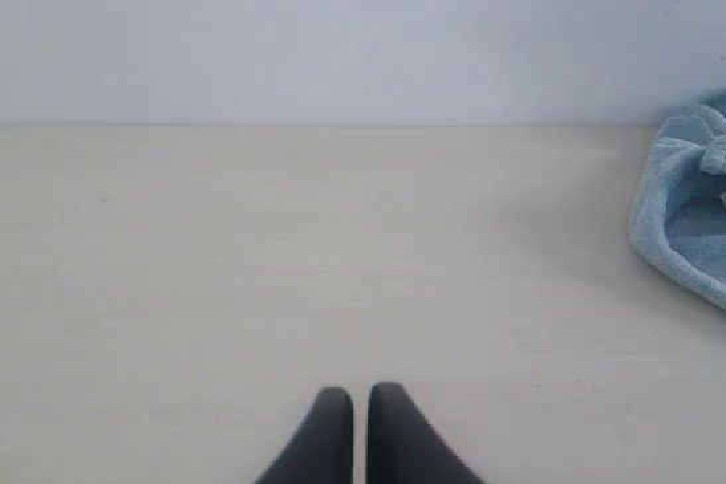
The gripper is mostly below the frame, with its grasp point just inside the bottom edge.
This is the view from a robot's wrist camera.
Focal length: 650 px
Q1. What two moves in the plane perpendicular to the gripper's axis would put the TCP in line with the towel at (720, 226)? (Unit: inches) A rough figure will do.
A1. Right by 10 in, down by 2 in

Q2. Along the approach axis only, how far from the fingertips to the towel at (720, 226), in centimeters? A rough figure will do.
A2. Approx. 35 cm

